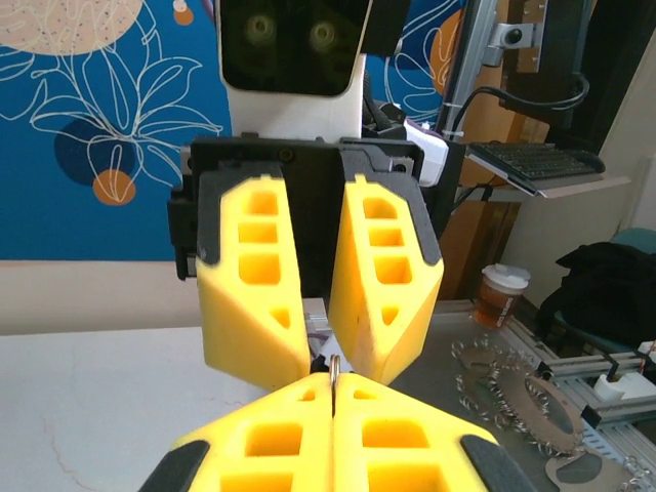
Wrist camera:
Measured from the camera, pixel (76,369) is 62.9 cm away.
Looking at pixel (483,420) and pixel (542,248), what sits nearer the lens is pixel (483,420).
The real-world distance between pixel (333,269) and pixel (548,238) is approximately 263.3 cm.
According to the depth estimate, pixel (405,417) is 7.1 cm from the camera.
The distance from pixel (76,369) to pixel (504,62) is 94.1 cm.
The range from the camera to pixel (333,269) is 15.7 cm.
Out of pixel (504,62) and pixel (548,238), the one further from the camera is pixel (548,238).
